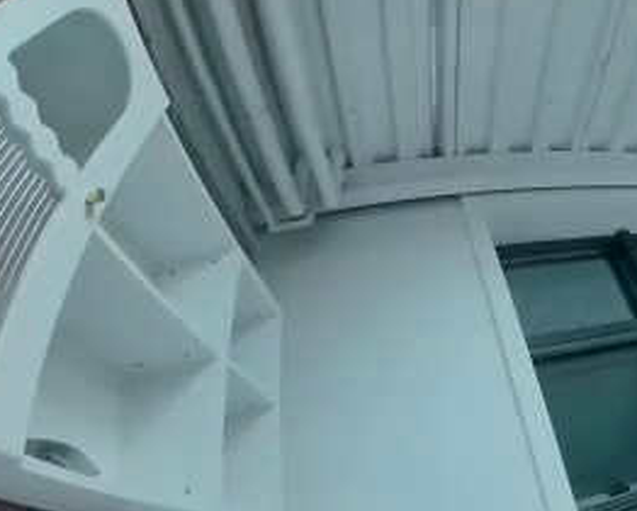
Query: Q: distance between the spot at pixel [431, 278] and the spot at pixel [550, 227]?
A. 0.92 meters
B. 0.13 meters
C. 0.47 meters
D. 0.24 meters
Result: A
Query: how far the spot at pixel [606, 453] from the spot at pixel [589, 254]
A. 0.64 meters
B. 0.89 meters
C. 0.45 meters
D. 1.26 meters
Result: D
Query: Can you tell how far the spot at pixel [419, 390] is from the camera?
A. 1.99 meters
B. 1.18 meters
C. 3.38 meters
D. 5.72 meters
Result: B
